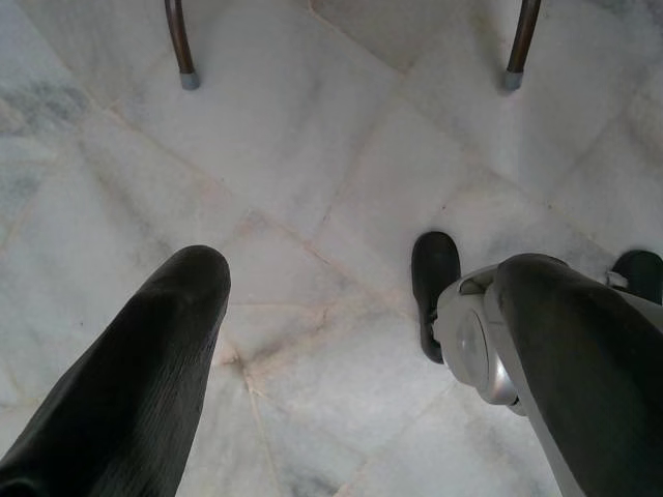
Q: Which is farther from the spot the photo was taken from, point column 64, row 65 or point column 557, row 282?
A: point column 64, row 65
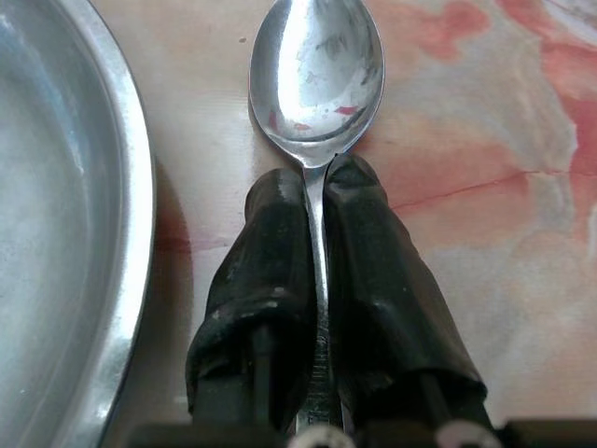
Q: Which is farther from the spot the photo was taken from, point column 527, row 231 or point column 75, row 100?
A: point column 527, row 231
